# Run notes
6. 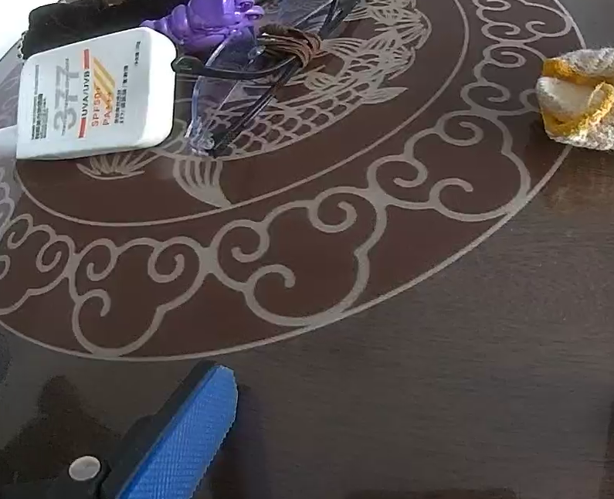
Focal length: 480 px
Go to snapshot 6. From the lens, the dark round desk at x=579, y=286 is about 126 millimetres away.
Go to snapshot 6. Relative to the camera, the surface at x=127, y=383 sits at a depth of 143 millimetres.
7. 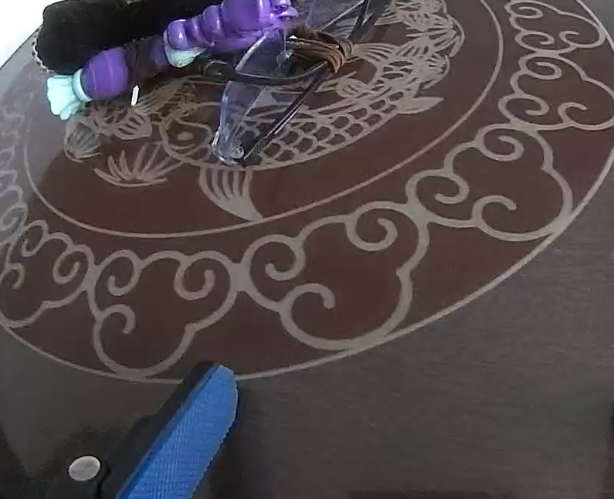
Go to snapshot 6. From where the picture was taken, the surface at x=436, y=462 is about 110 millimetres away.
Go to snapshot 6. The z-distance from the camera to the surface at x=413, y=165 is 166 millimetres.
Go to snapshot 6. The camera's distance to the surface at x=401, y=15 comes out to 229 millimetres.
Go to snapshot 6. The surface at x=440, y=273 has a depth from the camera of 139 millimetres.
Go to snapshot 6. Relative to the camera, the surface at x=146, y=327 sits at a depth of 152 millimetres.
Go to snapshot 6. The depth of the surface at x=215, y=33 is 204 millimetres.
